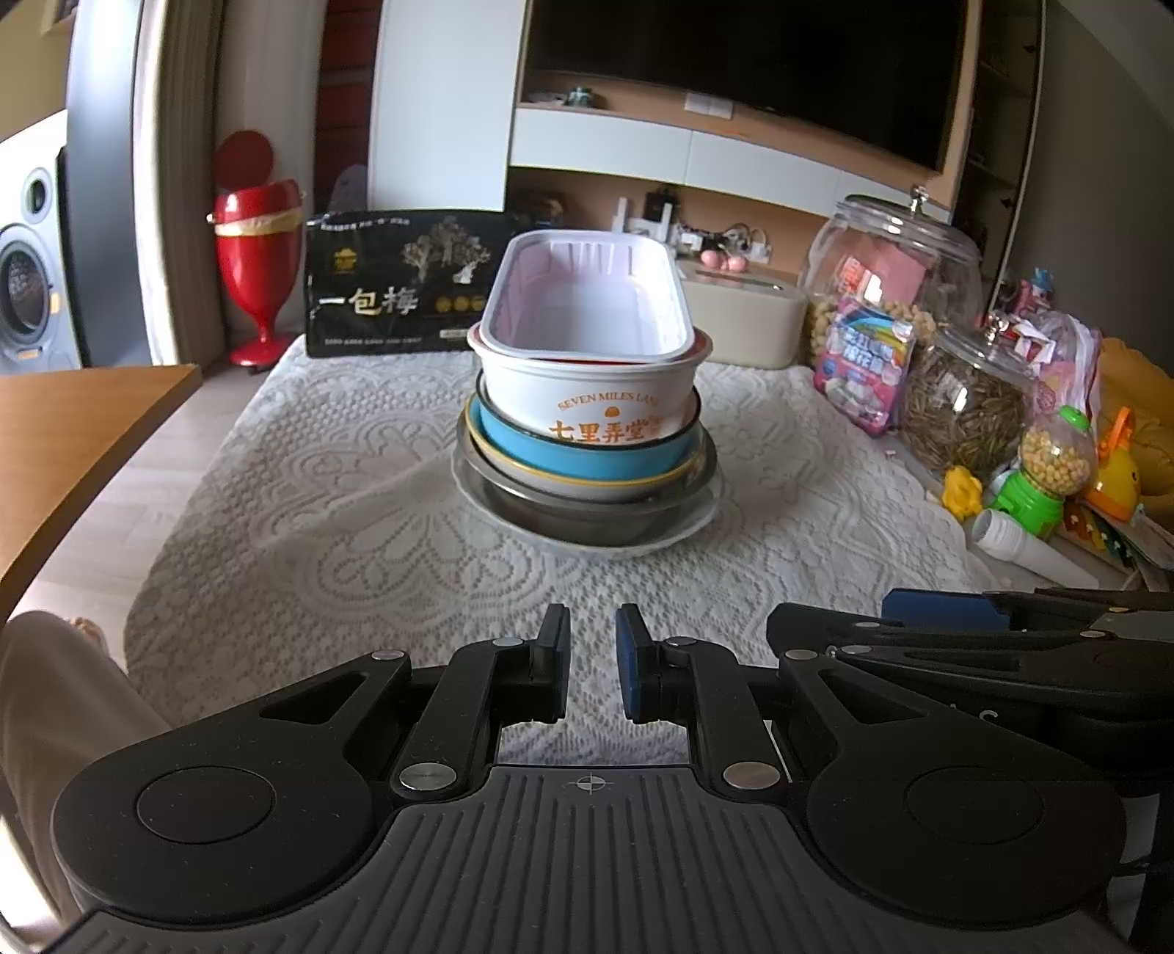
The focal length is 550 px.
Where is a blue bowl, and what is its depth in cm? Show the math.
Pixel: (585, 461)
Opposite edges: (480, 432), (685, 454)
Apparent size = sqrt((685 - 480)^2 + (454 - 432)^2) = 206 px
Physical size: about 12.2 cm
Depth = focal length * physical size / apparent size = 550 * 12.2 / 206 = 32.6 cm
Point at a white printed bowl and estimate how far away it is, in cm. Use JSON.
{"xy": [560, 398], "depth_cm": 28.3}
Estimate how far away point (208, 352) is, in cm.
139.6
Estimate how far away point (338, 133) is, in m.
1.489
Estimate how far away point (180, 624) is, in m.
0.252
